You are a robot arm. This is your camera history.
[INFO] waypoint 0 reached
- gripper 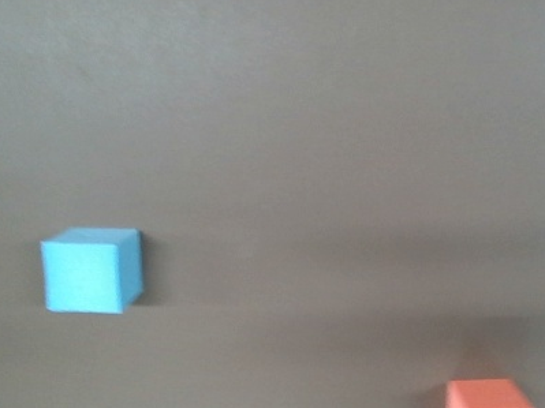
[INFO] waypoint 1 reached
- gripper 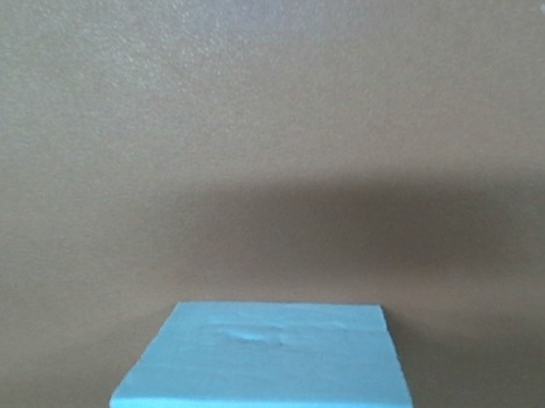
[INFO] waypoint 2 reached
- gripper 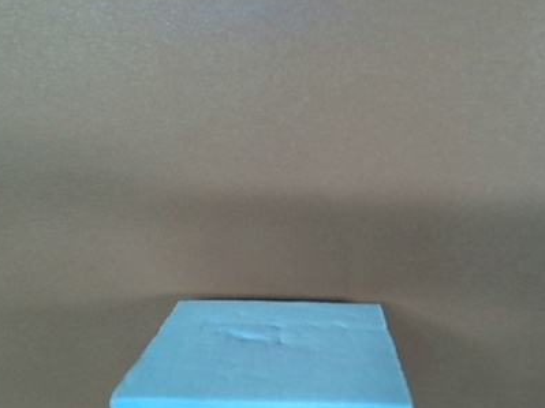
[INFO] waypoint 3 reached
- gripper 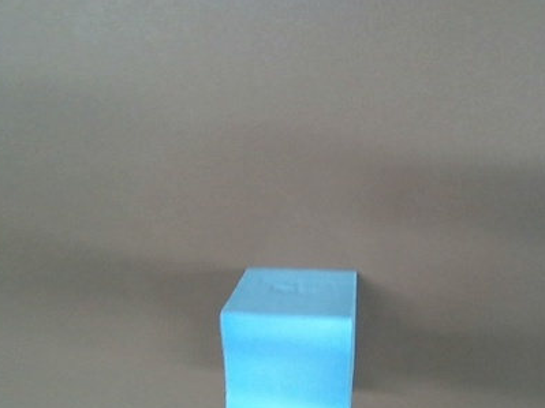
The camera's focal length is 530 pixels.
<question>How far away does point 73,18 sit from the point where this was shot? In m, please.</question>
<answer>0.281 m</answer>
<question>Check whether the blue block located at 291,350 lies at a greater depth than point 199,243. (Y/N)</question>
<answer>N</answer>
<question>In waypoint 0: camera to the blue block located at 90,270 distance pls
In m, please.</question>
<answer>0.441 m</answer>
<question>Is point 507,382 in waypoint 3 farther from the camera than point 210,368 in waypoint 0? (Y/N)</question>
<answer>N</answer>
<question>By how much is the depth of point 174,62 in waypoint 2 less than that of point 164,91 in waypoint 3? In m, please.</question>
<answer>0.119 m</answer>
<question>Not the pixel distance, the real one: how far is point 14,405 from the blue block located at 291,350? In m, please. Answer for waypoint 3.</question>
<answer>0.221 m</answer>
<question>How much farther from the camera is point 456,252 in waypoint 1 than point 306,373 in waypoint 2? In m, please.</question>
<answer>0.041 m</answer>
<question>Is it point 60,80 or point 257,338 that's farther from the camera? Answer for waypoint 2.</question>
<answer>point 60,80</answer>
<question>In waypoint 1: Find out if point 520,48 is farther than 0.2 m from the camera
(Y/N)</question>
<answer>N</answer>
